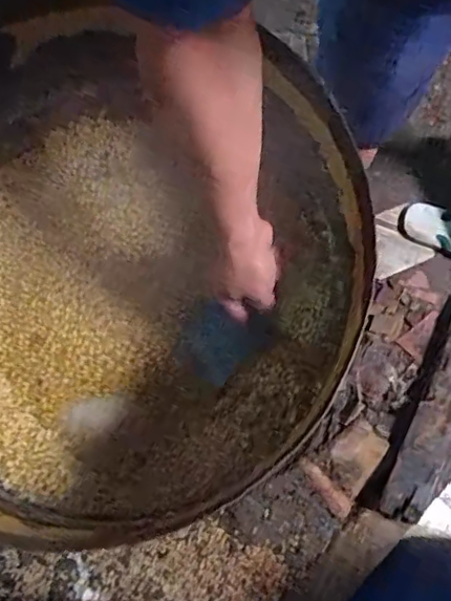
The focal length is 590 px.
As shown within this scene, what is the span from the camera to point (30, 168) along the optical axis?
88.1 cm

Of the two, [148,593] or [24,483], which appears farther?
[148,593]

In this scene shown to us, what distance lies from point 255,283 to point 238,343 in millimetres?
209

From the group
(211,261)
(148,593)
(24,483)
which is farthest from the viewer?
(148,593)

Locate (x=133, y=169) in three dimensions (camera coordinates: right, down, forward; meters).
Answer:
(-0.140, -0.198, 0.904)

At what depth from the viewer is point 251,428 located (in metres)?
0.735

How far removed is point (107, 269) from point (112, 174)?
14.7cm

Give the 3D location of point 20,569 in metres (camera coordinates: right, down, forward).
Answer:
(-0.371, 0.485, 1.053)

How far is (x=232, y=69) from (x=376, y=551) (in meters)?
0.888

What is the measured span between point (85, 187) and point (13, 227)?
12.2 centimetres

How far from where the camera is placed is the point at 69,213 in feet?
2.931

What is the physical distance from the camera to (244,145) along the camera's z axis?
528mm

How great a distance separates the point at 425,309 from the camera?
47.69 inches

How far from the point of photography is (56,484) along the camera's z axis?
728mm

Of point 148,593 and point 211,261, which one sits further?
point 148,593

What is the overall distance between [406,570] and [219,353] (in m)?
0.528

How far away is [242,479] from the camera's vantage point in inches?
29.25

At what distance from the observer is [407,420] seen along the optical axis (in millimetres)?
1123

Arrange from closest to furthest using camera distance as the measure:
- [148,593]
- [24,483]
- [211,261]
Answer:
1. [24,483]
2. [211,261]
3. [148,593]

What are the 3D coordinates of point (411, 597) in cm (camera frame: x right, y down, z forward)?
(30.5, 48.9, 96.5)

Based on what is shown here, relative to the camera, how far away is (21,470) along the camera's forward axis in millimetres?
733

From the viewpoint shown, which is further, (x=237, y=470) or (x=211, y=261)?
(x=211, y=261)
